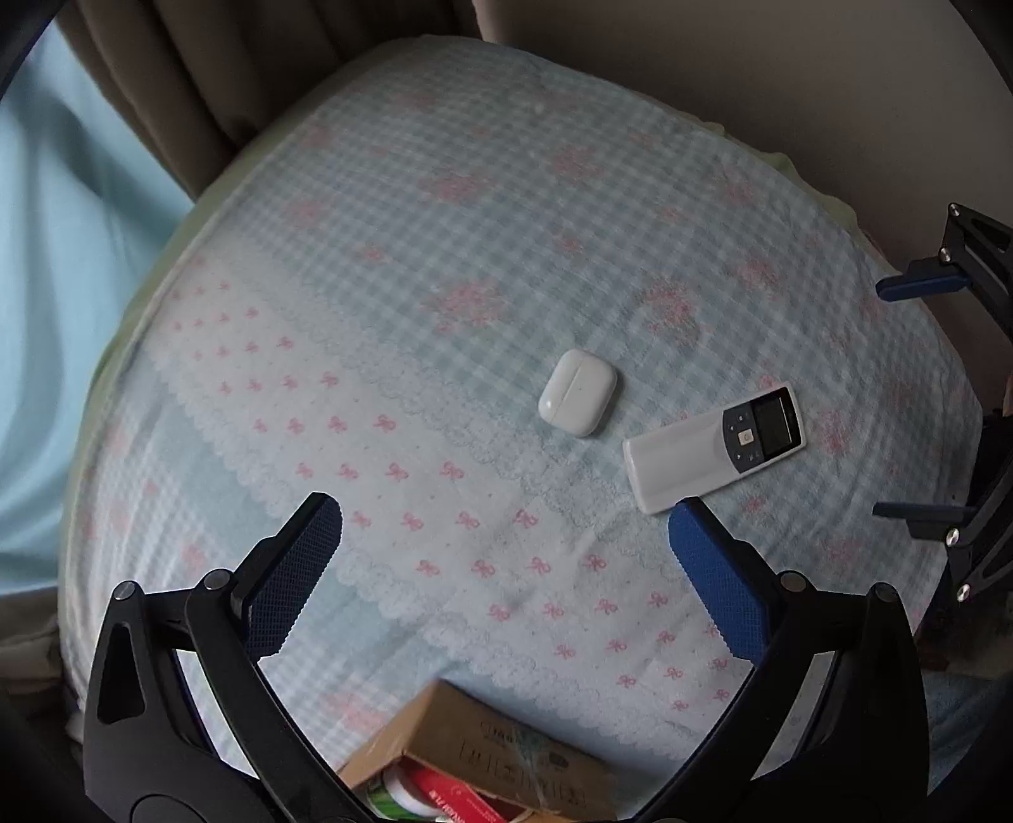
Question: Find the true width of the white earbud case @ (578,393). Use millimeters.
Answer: about 45 mm

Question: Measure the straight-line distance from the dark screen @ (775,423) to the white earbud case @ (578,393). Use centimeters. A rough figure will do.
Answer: about 16 cm

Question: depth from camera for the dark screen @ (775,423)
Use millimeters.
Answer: about 251 mm

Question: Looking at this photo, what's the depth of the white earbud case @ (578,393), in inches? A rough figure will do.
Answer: about 10 in

